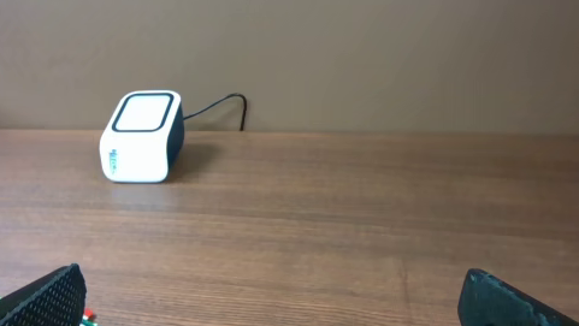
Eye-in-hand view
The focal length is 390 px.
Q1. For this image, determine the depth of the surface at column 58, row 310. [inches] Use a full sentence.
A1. Measured from the camera, the surface at column 58, row 310 is 3.3 in away.

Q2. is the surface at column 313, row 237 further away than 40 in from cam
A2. No.

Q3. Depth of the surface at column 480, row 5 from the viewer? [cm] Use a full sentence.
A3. Measured from the camera, the surface at column 480, row 5 is 52.5 cm away.

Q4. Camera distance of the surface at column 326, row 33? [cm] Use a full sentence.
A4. The surface at column 326, row 33 has a depth from the camera of 55.9 cm.

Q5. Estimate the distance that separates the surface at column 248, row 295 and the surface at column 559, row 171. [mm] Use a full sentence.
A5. The direct distance between the surface at column 248, row 295 and the surface at column 559, row 171 works out to 423 mm.

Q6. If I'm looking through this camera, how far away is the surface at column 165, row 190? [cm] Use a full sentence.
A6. The surface at column 165, row 190 sits 48.1 cm from the camera.

